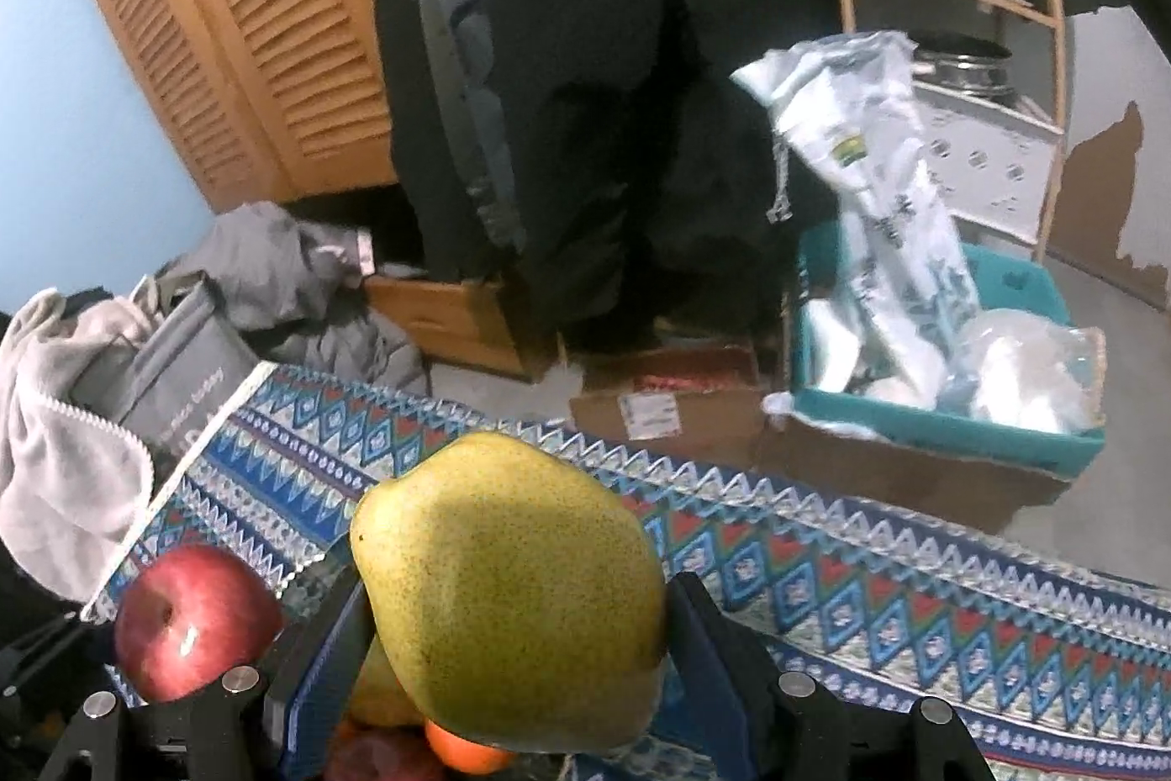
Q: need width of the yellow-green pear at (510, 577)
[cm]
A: 5.9
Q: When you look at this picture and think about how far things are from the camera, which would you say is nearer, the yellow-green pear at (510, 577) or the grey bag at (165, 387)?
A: yellow-green pear
